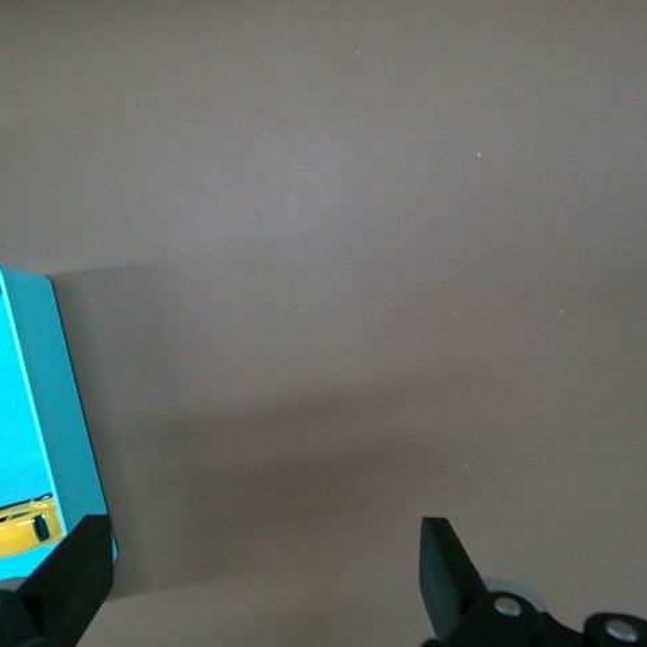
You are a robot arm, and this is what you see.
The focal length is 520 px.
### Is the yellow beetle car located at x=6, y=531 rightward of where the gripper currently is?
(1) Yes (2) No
(2) No

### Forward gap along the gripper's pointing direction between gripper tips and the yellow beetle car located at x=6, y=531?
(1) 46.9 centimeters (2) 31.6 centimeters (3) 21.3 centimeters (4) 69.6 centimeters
(2) 31.6 centimeters

